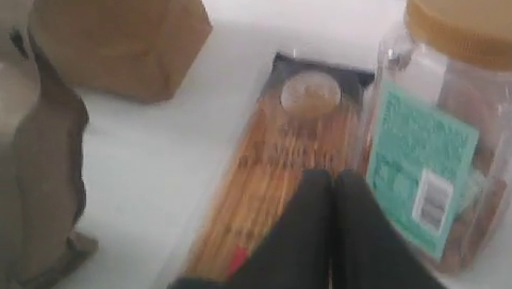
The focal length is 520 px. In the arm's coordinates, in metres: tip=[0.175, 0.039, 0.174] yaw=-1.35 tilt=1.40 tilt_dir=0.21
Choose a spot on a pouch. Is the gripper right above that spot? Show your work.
Pouch: at (32, 188)
Where the gripper would land: below the picture
Offset right in the picture ≈ -0.138 m
Offset up in the picture ≈ 0.110 m
Picture right, in the arm's axes = (cos(yaw), sin(yaw)) = (cos(-1.35), sin(-1.35)) = (0.219, -0.976)
Picture up, in the arm's axes = (-sin(yaw), cos(yaw)) = (0.976, 0.219)
Move = offset right × picture right + offset up × picture up = -0.138 × (0.219, -0.976) + 0.110 × (0.976, 0.219) = (0.077, 0.159) m
Goal = tip + move = (0.175, 0.039) + (0.077, 0.159) = (0.252, 0.198) m
Distance to move = √(0.077² + 0.159²) = 0.177 m
Lined up (within 0.02 m)? 0.177 ≥ 0.02, so no
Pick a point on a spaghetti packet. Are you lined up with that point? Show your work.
Spaghetti packet: at (273, 176)
Where the gripper would land: below the picture
Offset right in the picture ≈ -0.024 m
Offset up in the picture ≈ 0.188 m
Picture right, in the arm's axes = (cos(yaw), sin(yaw)) = (cos(-1.35), sin(-1.35)) = (0.219, -0.976)
Picture up, in the arm's axes = (-sin(yaw), cos(yaw)) = (0.976, 0.219)
Move = offset right × picture right + offset up × picture up = -0.024 × (0.219, -0.976) + 0.188 × (0.976, 0.219) = (0.178, 0.065) m
Goal = tip + move = (0.175, 0.039) + (0.178, 0.065) = (0.353, 0.104) m
Distance to move = √(0.178² + 0.065²) = 0.189 m
Lined up (within 0.02 m)? 0.189 ≥ 0.02, so no
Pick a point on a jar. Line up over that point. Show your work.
Jar: at (475, 112)
Where the gripper would land: below the picture
Offset right in the picture ≈ 0.089 m
Offset up in the picture ≈ 0.153 m
Picture right, in the arm's axes = (cos(yaw), sin(yaw)) = (cos(-1.35), sin(-1.35)) = (0.219, -0.976)
Picture up, in the arm's axes = (-sin(yaw), cos(yaw)) = (0.976, 0.219)
Move = offset right × picture right + offset up × picture up = 0.089 × (0.219, -0.976) + 0.153 × (0.976, 0.219) = (0.169, -0.053) m
Goal = tip + move = (0.175, 0.039) + (0.169, -0.053) = (0.344, -0.014) m
Distance to move = √(0.169² + (-0.053)²) = 0.177 m
Already lined up (within 0.02 m)? 0.177 ≥ 0.02, so no
